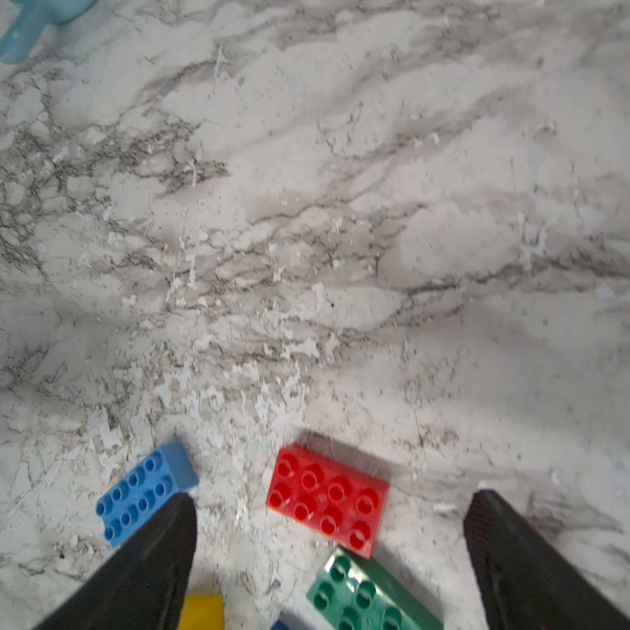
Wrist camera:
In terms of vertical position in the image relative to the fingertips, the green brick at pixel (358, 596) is further down.
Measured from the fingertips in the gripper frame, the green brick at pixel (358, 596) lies 0.017 m right, 0.111 m down and 0.037 m forward.
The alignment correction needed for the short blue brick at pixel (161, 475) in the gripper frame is 0.106 m left and 0.103 m down.
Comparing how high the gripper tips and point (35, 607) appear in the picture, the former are higher.
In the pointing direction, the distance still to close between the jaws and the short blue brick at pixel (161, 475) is 0.097 m.
